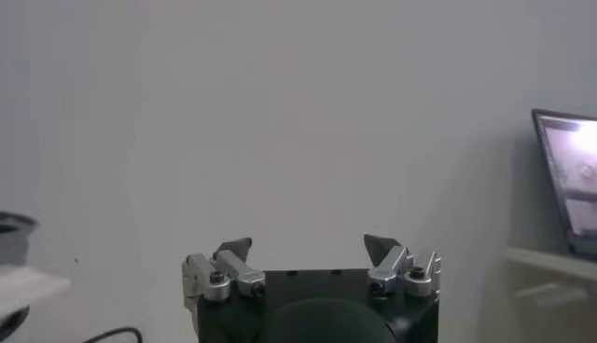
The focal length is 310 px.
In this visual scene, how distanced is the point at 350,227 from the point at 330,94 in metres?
0.254

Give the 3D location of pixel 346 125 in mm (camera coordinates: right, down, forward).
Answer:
(85, -94, 588)

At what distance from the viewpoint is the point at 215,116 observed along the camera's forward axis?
0.551 metres

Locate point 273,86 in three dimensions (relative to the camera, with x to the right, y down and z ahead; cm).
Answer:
(-5.2, -16.4, 57.0)

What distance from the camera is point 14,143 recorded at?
50.1 cm

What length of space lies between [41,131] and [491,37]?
2.855 feet

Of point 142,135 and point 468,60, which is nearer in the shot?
point 142,135

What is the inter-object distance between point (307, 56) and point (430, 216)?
389 millimetres

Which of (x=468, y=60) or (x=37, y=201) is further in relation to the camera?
(x=468, y=60)

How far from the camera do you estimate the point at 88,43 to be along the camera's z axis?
0.510 m

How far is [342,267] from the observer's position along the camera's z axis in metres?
0.570

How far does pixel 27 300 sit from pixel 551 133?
80.3 cm

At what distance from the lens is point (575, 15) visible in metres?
0.688

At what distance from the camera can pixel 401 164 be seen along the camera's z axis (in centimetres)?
60.1

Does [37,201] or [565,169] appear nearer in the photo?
[37,201]

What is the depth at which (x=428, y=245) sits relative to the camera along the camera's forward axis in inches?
23.60

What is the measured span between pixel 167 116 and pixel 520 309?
2.551 feet

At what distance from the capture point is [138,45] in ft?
1.716

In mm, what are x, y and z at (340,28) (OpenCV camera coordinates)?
(72, -279, 587)

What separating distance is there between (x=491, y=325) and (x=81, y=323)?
746 mm

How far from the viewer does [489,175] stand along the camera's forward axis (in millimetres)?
630
